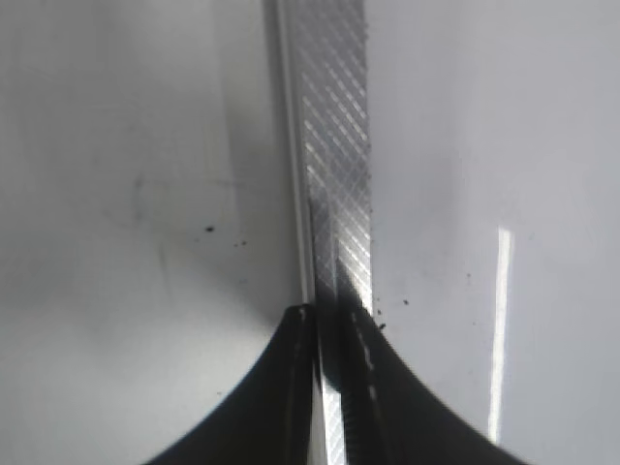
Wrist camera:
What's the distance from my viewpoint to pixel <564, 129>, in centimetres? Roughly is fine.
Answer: 13 centimetres from the camera.
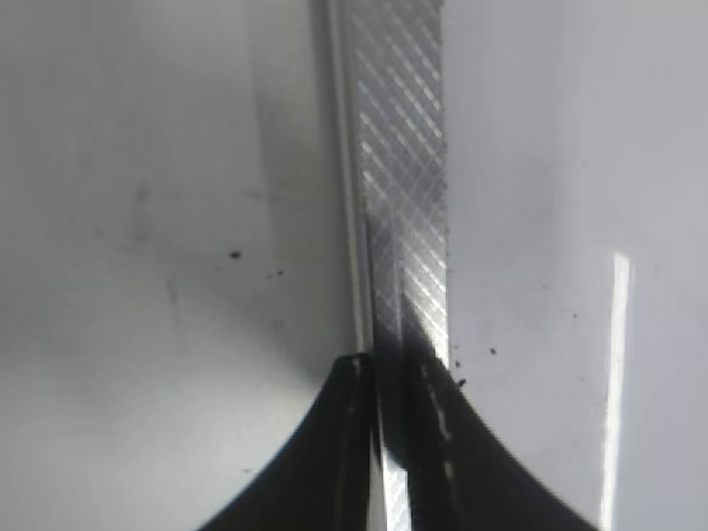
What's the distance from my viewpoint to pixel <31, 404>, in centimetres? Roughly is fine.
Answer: 11 centimetres from the camera.
